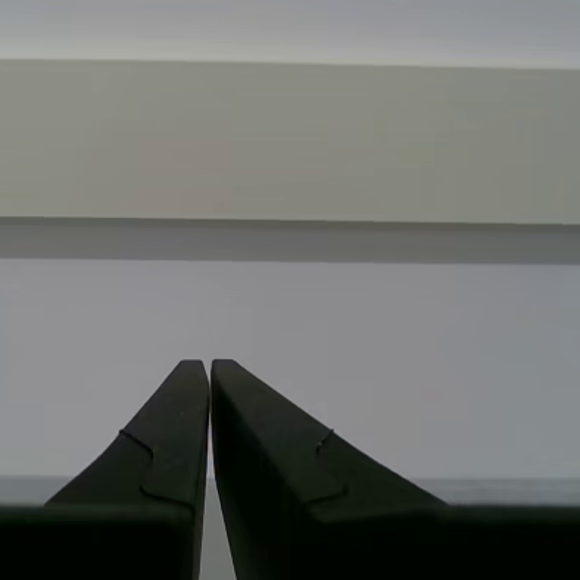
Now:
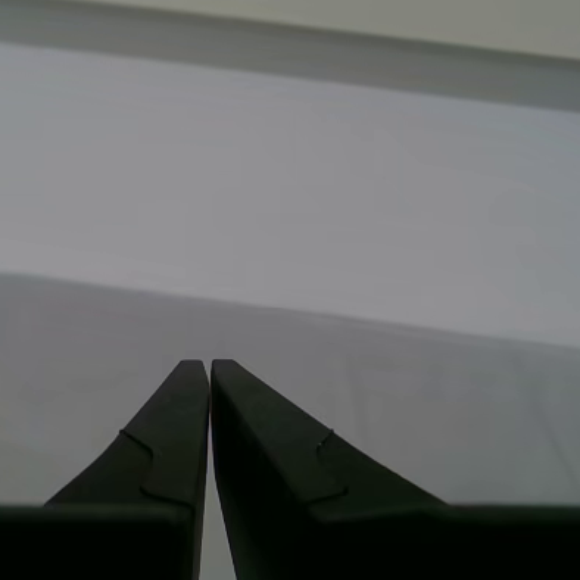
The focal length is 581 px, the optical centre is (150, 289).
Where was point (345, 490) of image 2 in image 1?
on the gripper
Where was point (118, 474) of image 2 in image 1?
on the gripper
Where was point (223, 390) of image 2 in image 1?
on the gripper
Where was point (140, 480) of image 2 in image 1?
on the gripper
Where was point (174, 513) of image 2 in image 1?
on the gripper
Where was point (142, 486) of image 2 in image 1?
on the gripper
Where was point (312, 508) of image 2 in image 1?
on the gripper
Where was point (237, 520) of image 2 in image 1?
on the gripper
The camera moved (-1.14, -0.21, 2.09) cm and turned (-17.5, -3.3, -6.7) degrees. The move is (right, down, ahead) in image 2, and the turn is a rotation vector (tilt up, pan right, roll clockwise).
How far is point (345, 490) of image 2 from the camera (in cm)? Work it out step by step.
Match in image 1: it moves with the camera, so can't triangulate
Depth ≈ 5.9 cm
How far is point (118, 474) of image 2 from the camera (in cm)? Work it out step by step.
Match in image 1: it moves with the camera, so can't triangulate
Depth ≈ 6.3 cm
